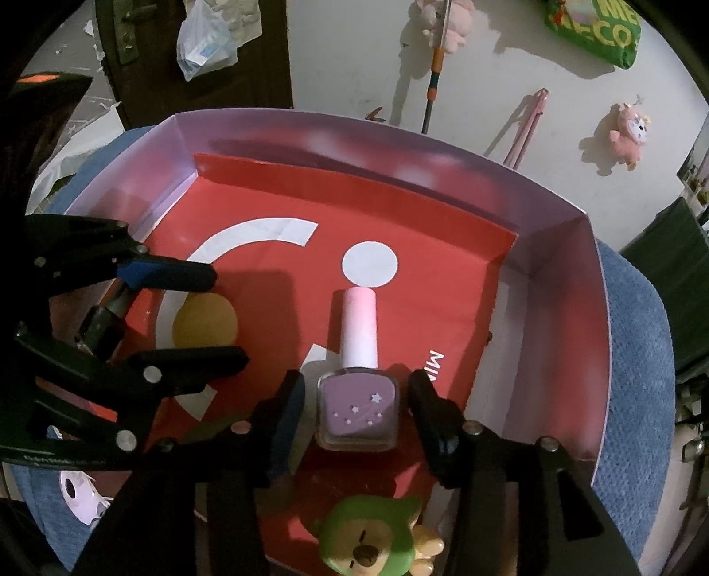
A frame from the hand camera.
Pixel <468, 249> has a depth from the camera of 155 mm.
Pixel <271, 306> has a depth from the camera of 147 mm.
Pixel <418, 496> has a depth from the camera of 102 mm.
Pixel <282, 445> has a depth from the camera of 77 mm.
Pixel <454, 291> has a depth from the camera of 147 mm.
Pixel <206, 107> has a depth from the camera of 657 mm.
